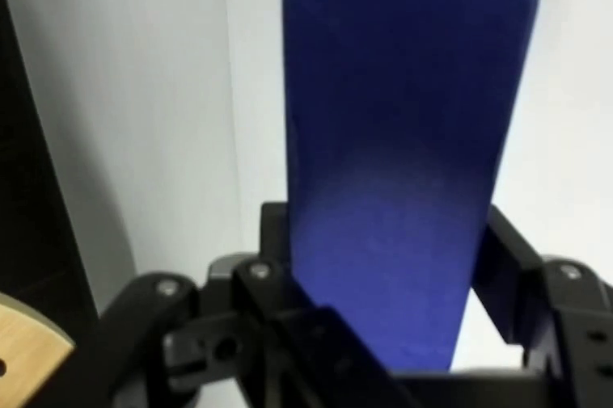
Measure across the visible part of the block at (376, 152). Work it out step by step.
Physical span ≈ 4.9 cm
Edge pixels: (287, 150), (500, 157)
Span in pixels = √((500 - 287)² + (157 - 150)²) = 213 px
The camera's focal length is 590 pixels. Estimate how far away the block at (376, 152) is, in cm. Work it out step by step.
Depth = focal length × physical span / span in pixels = 590 × 4.9 / 213 = 13.6 cm
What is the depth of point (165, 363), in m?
0.11
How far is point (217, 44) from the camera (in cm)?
55.8
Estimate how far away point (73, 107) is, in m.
1.12
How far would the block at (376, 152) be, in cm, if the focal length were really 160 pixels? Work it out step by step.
Depth = focal length × physical span / span in pixels = 160 × 4.9 / 213 = 3.7 cm
